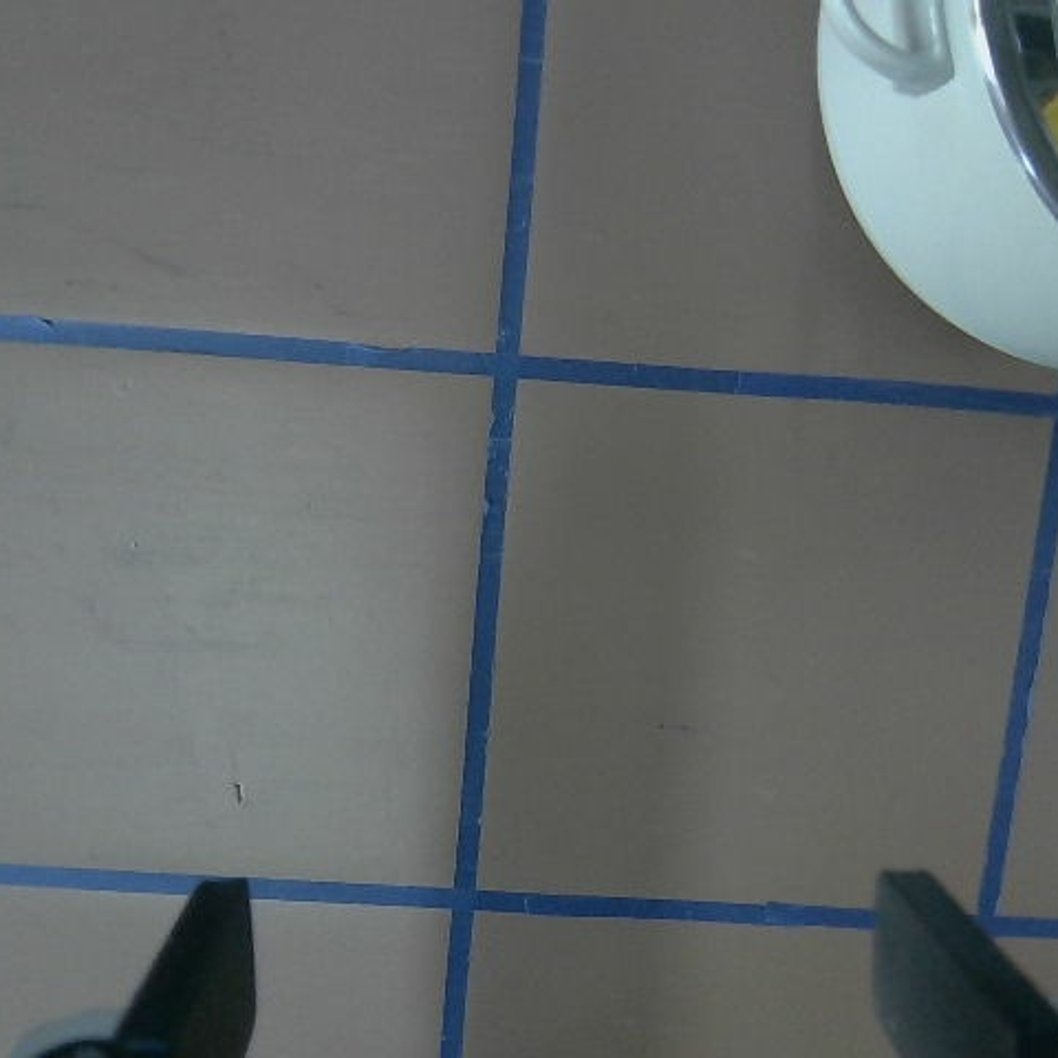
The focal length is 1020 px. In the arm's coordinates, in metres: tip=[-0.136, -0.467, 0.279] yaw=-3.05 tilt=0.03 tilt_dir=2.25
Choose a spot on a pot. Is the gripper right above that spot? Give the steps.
Pot: pixel (1001, 144)
Where the gripper would land: (492, 579)
Offset right in the image ~ 0.146 m
Offset up in the image ~ 0.151 m
Image right, in the arm's axes = (cos(yaw), sin(yaw)) = (cos(-3.05), sin(-3.05)) = (-0.996, -0.091)
Image up, in the arm's axes = (-sin(yaw), cos(yaw)) = (0.091, -0.996)
Move = offset right * image right + offset up * image up = 0.146 * (-0.996, -0.091) + 0.151 * (0.091, -0.996) = (-0.132, -0.164) m
Target = tip + move = (-0.136, -0.467) + (-0.132, -0.164) = (-0.268, -0.631) m
Distance to move = sqrt((-0.132)**2 + (-0.164)**2) = 0.211 m
Lined up (within 0.02 m)? 0.211 >= 0.02, so no
